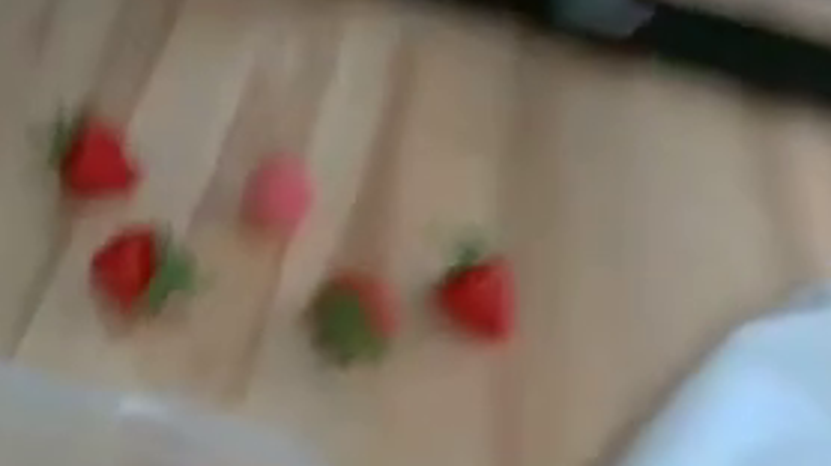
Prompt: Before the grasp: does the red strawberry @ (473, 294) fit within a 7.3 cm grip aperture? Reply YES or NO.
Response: YES

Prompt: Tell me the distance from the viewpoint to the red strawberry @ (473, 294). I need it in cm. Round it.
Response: 41

